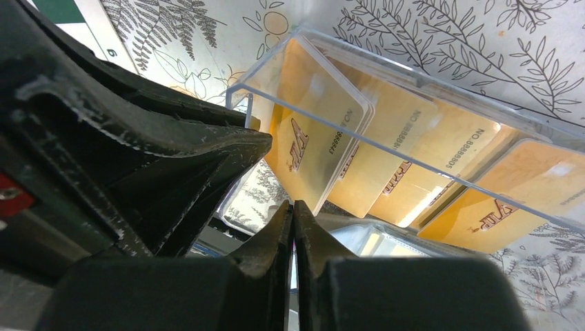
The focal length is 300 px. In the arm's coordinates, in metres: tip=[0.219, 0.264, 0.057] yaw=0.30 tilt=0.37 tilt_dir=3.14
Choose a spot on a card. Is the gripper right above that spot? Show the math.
Card: pixel (480, 223)
Spot straight below the gripper: (302, 187)
Offset right in the image ≈ 0.098 m
Offset up in the image ≈ -0.024 m
Image right, in the arm's axes = (cos(yaw), sin(yaw)) = (cos(0.30), sin(0.30)) = (0.955, 0.296)
Image up, in the arm's axes = (-sin(yaw), cos(yaw)) = (-0.296, 0.955)
Move = offset right * image right + offset up * image up = 0.098 * (0.955, 0.296) + (-0.024) * (-0.296, 0.955) = (0.101, 0.006) m
Target = tip + move = (0.219, 0.264) + (0.101, 0.006) = (0.320, 0.270) m
Length of the move = sqrt(0.101^2 + 0.006^2) = 0.101 m
Lined up (within 0.02 m)? 0.101 >= 0.02, so no
